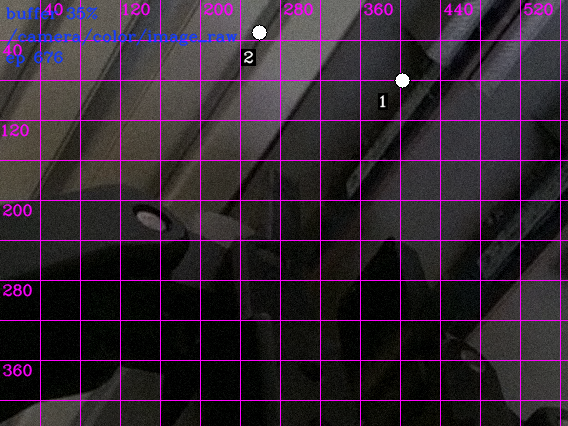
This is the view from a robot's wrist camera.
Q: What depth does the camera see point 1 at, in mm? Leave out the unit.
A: 161
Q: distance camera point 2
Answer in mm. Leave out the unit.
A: 161
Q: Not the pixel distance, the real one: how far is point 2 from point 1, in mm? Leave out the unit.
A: 33
